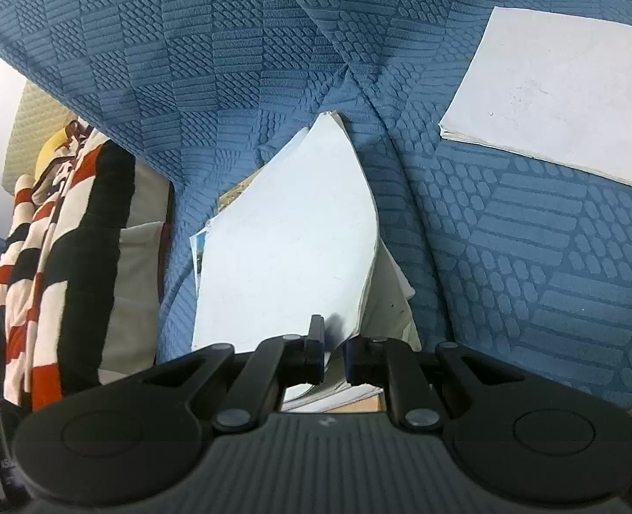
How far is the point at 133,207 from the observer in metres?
0.46

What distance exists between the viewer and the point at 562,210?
165 mm

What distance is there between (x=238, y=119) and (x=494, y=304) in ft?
1.32

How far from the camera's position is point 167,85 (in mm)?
366

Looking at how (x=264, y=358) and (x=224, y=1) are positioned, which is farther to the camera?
(x=224, y=1)

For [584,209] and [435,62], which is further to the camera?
[435,62]

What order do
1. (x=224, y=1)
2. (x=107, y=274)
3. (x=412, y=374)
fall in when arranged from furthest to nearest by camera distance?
(x=107, y=274), (x=224, y=1), (x=412, y=374)

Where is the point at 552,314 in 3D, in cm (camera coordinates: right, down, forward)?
(14.1, 3.4, 15.3)

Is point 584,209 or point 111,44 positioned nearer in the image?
point 584,209

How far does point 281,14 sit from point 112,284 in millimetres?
402

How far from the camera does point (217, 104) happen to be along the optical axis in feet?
1.33

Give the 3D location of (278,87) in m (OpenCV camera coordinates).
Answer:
(-0.051, -0.221, 0.381)

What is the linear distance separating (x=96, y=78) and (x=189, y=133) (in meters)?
0.18

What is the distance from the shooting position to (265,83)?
0.38 m

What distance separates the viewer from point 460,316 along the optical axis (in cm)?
19.3

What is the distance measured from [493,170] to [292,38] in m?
0.27

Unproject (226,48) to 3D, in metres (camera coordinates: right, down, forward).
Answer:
(-0.113, -0.255, 0.325)

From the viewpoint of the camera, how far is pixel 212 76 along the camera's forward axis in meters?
0.36

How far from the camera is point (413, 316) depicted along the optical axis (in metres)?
0.20

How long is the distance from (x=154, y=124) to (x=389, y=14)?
1.185 feet

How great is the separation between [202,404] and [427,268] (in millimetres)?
187

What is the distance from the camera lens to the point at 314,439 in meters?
0.05

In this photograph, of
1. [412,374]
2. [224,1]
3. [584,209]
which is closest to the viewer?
[412,374]
